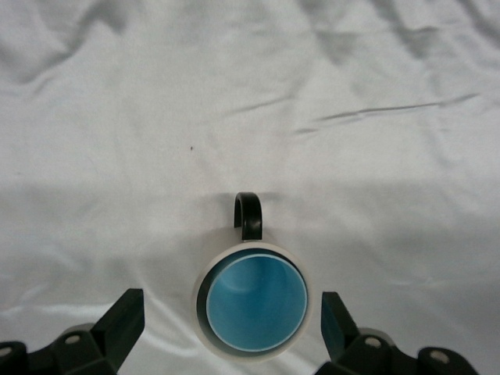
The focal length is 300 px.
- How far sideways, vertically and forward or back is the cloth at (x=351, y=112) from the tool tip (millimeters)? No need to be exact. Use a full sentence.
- For the jaws to reach the cloth, they need to travel 114 millimetres to the right, 130 millimetres up and 162 millimetres forward.
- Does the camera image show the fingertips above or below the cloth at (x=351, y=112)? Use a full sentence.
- In the camera image, the fingertips are below the cloth at (x=351, y=112).
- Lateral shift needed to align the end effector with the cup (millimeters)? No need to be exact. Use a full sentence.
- The side offset from the fingertips to the cup works out to 9 millimetres to the right.
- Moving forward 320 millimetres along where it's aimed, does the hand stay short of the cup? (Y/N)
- N
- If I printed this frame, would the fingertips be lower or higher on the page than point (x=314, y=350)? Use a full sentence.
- In the frame, the fingertips appear higher than point (x=314, y=350).
